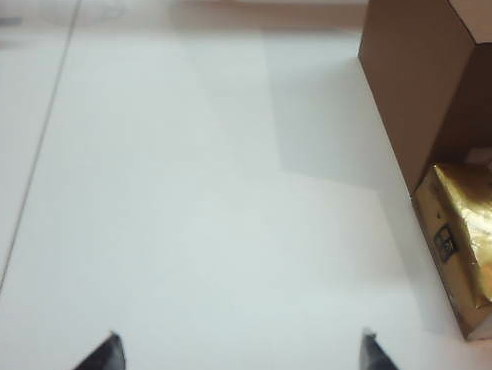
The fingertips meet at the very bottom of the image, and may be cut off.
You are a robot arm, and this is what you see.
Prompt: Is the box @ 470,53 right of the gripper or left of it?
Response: right

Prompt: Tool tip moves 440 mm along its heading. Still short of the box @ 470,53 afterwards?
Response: no

